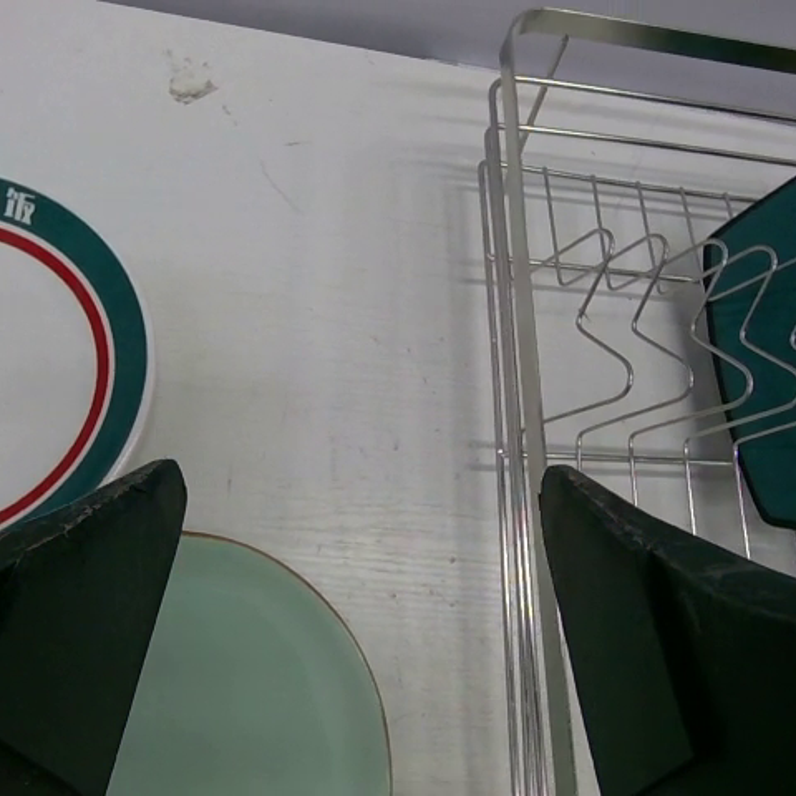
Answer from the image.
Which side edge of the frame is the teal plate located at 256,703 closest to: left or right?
left
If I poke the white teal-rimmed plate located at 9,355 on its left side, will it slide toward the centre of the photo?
yes
